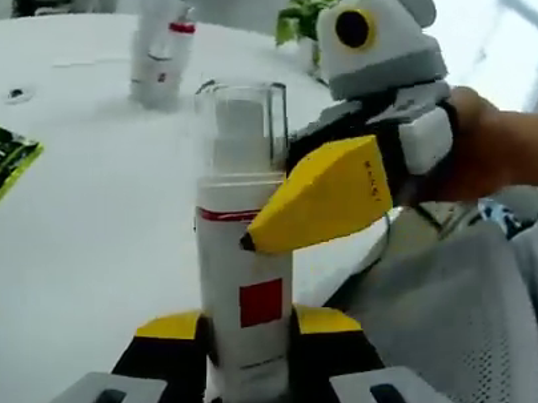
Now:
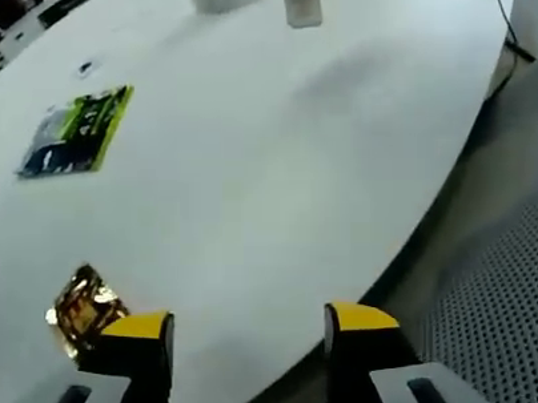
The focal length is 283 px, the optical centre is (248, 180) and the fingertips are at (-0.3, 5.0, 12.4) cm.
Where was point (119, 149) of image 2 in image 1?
[9, 204]
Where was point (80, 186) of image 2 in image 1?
out of view
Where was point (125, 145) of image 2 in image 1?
[16, 202]
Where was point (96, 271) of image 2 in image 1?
out of view
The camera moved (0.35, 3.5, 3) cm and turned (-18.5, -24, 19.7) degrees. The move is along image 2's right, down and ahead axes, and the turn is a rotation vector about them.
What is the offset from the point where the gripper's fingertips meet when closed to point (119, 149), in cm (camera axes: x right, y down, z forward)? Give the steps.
Match in image 1: (9, 204)
Lens distortion: too large to triangulate
Depth: about 23.9 cm
Right of the camera: about -11.9 cm
Down from the camera: about -2.8 cm
From the fingertips = (right, down, depth) - fingertips = (-11.9, -2.8, 23.9) - (-0.3, 5.0, 12.4) = (-11.6, -7.8, 11.5) cm
If I closed now, would that point be between the fingertips? no
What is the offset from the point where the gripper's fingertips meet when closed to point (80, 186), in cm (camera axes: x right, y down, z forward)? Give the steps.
Match in image 1: out of view, so can't triangulate
Depth: about 22.5 cm
Right of the camera: about -15.3 cm
Down from the camera: about 0.6 cm
From the fingertips = (right, down, depth) - fingertips = (-15.3, 0.6, 22.5) - (-0.3, 5.0, 12.4) = (-15.0, -4.4, 10.1) cm
If I closed now, would that point be between the fingertips? no
